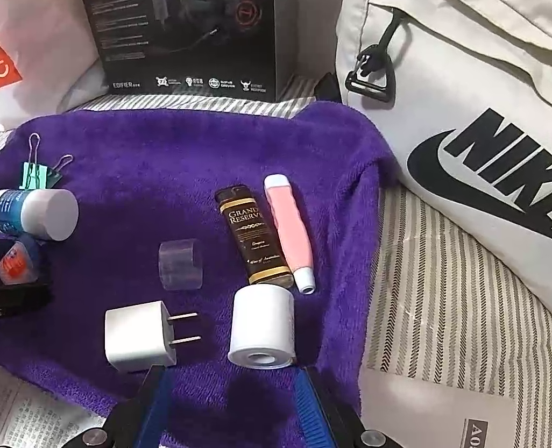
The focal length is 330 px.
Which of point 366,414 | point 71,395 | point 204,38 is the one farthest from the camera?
point 204,38

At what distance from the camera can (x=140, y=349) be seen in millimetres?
127

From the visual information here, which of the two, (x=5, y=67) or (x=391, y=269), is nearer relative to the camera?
(x=391, y=269)

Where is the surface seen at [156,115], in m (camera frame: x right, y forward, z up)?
(-0.093, 0.248, 0.092)

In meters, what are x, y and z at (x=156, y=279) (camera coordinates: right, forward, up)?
(-0.068, 0.179, -0.031)

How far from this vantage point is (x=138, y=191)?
0.23 metres

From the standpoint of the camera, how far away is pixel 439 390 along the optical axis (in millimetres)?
140

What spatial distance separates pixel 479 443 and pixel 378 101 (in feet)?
0.70

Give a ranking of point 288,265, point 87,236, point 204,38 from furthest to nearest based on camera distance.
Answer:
point 204,38 > point 87,236 > point 288,265

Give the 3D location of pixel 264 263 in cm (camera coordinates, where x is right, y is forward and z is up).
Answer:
(-0.6, 17.6, -2.1)

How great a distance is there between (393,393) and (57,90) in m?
0.44

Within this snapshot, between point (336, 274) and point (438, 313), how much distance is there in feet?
0.23

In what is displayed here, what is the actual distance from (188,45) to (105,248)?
0.748 feet

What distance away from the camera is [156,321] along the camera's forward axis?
135 millimetres

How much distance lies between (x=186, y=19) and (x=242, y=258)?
25.2 centimetres

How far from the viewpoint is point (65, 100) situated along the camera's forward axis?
0.34 meters

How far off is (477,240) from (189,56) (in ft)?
1.02

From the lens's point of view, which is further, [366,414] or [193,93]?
[193,93]

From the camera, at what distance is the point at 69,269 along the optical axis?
183 mm

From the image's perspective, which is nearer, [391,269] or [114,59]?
[391,269]

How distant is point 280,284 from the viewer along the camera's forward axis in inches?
6.74

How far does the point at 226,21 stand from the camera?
0.888 feet

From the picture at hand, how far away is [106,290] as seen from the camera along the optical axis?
0.569ft
